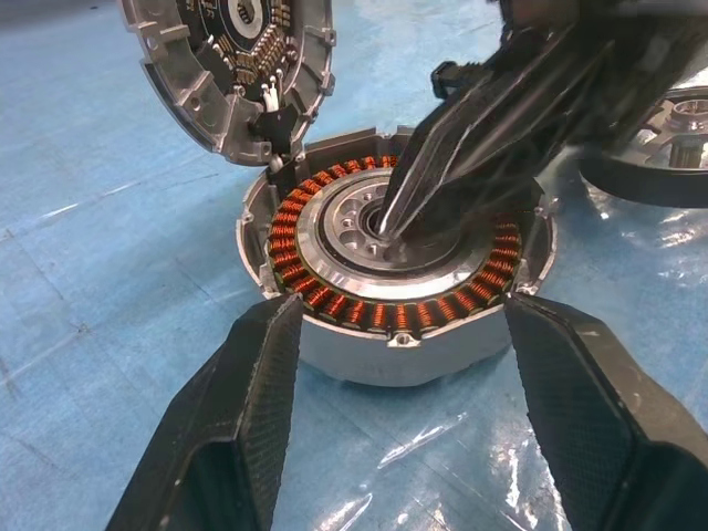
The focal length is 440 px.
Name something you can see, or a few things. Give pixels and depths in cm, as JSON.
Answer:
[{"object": "motor housing", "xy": [398, 260], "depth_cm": 12.5}, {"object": "lid", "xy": [227, 55], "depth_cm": 12.6}]

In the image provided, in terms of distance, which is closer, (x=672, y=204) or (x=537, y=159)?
(x=537, y=159)

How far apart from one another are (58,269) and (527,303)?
166 mm

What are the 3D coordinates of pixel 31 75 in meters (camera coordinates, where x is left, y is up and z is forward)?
(0.220, 0.133, 0.291)

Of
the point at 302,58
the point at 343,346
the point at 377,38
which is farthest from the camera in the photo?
the point at 377,38

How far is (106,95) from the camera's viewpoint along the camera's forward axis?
265mm

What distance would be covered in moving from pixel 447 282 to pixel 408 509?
5.9cm

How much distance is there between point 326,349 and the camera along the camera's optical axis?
11.5 centimetres

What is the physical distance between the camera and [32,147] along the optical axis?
225 millimetres

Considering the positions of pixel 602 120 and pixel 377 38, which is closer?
pixel 602 120

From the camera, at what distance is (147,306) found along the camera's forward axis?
0.494 feet

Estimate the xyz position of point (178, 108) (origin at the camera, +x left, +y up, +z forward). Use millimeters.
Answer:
(45, 41, 110)

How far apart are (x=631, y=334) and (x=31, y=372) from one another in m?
0.194

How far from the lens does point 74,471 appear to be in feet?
0.377

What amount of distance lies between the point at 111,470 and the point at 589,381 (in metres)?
0.118

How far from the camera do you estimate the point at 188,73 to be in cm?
11.1

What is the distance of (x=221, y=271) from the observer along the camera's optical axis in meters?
0.161

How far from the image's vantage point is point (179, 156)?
21.5 cm
